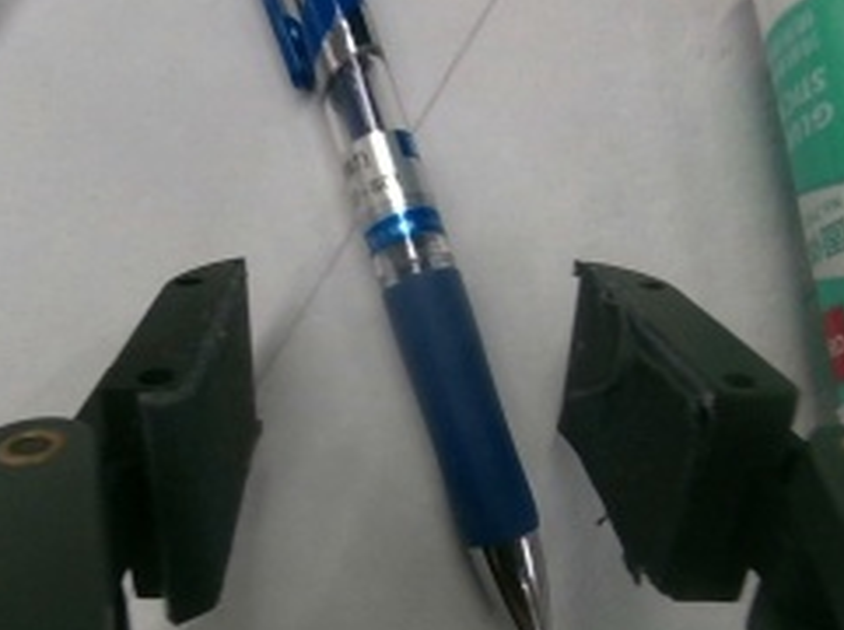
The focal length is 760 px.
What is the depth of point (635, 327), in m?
0.085
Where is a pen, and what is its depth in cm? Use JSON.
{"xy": [446, 379], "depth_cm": 10.5}
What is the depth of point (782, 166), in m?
0.119
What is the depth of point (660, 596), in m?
0.109
